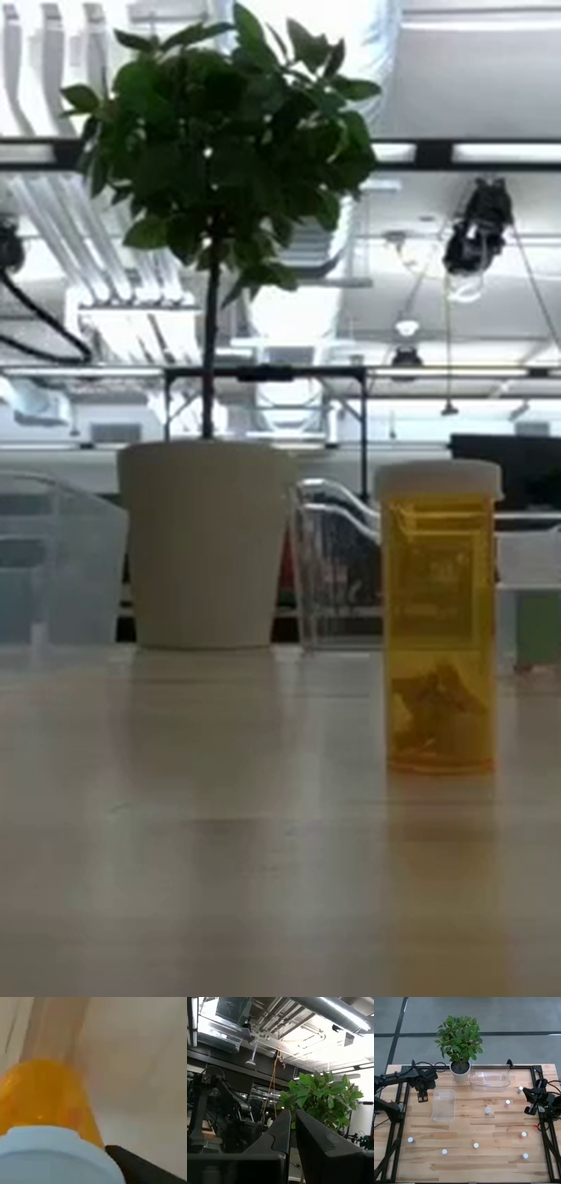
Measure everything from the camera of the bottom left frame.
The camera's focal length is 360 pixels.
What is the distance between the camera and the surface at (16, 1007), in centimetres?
~15 cm
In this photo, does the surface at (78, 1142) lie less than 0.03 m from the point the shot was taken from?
no
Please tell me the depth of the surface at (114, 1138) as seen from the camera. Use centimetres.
~17 cm
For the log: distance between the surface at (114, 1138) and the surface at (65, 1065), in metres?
~0.04 m
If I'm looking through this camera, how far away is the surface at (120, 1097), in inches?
~6 in
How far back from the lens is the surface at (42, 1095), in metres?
~0.11 m
